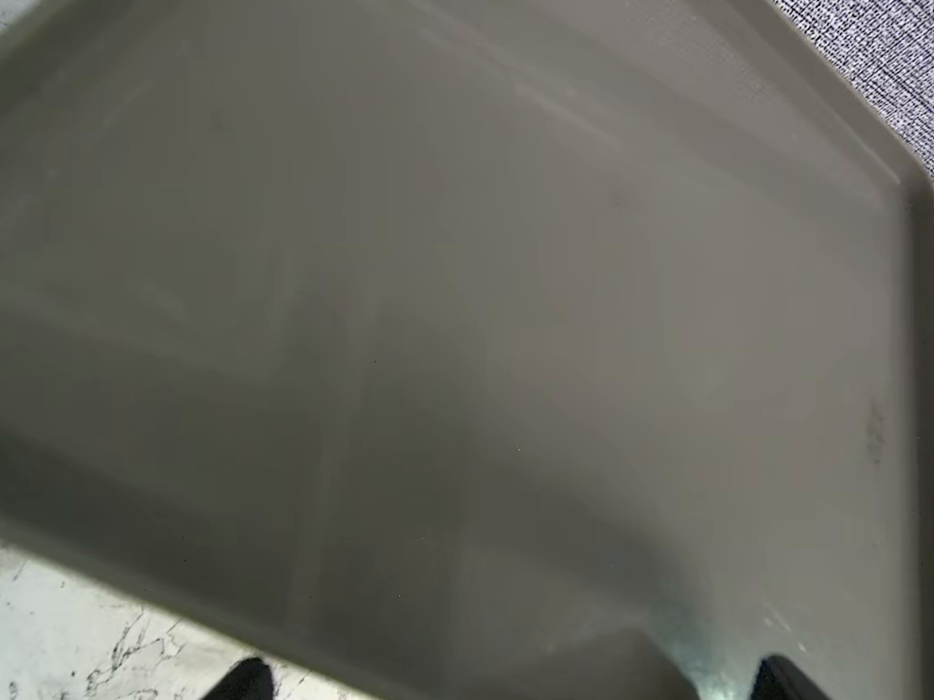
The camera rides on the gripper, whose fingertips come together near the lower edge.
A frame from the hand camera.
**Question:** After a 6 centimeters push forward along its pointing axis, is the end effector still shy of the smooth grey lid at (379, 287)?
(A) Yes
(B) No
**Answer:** (B) No

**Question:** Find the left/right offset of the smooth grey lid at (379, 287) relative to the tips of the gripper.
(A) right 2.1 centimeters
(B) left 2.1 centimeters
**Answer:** (B) left 2.1 centimeters

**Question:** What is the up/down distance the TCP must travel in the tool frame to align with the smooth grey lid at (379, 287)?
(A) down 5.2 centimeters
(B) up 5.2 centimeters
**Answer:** (B) up 5.2 centimeters

